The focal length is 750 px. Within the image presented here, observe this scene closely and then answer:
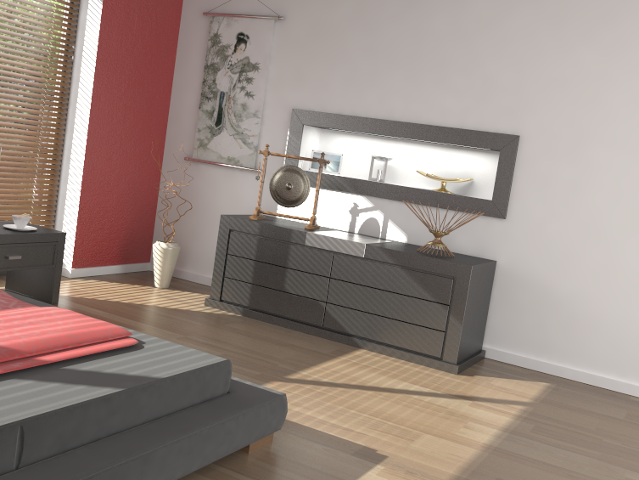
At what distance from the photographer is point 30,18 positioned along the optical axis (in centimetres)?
481

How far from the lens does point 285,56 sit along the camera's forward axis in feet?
17.3

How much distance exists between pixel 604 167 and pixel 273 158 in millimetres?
2231

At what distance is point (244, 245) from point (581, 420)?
225 cm

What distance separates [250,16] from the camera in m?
5.36

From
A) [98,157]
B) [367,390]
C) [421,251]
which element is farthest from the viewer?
[98,157]

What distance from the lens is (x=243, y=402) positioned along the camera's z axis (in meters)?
2.65

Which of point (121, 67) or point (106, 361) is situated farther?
point (121, 67)

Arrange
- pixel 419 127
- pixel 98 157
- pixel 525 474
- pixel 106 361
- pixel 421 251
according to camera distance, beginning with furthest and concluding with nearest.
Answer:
pixel 98 157 > pixel 419 127 > pixel 421 251 > pixel 525 474 > pixel 106 361

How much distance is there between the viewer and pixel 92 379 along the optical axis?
2.30 meters

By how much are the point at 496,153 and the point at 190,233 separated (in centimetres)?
234

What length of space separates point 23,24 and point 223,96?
1429 millimetres

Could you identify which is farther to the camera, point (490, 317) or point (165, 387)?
point (490, 317)

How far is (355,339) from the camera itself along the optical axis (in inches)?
174

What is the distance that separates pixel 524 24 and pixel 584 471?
2.67 meters

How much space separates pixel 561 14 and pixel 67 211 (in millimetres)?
3449

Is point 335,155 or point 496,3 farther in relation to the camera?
point 335,155

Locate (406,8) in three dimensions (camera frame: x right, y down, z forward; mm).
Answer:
(560, -1492, 4830)

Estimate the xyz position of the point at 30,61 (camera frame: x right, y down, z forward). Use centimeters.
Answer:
(-184, -114, 480)

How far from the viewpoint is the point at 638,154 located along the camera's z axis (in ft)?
13.8

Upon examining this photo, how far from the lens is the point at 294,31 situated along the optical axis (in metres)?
5.23

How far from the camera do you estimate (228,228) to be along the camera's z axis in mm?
4859

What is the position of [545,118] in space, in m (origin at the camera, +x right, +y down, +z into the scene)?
(1.34, -0.72, 4.43)
